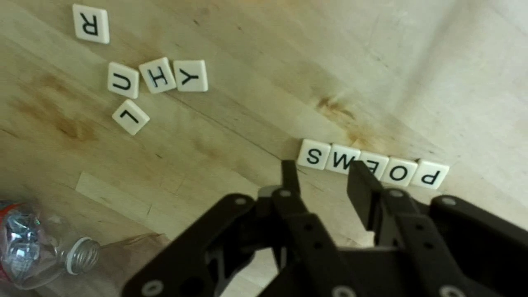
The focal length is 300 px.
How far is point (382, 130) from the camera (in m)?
0.19
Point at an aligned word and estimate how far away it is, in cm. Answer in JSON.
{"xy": [373, 157], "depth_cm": 19.3}
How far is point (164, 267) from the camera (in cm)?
8.5
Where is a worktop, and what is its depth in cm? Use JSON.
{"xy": [247, 50], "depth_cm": 17.5}
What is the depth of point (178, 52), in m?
0.18
